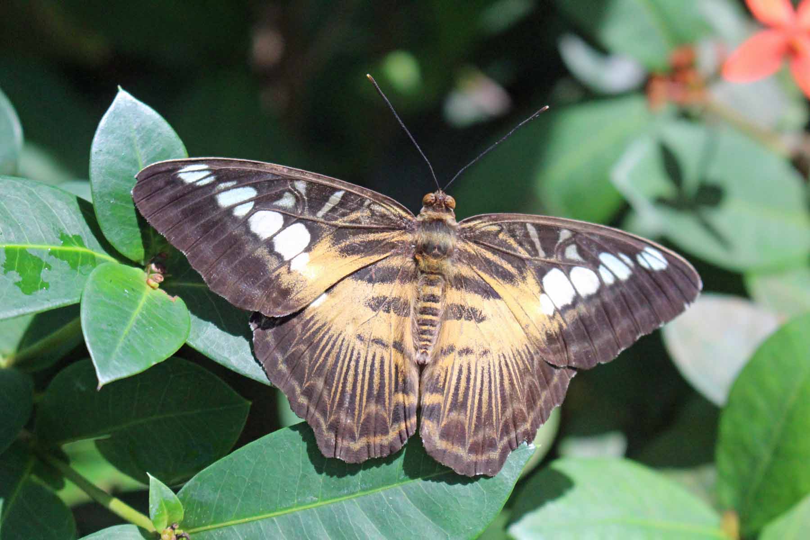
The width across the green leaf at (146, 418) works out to 1.9 centimeters.
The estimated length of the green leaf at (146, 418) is 3.5 centimeters.
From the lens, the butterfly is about 21.3 centimeters away.
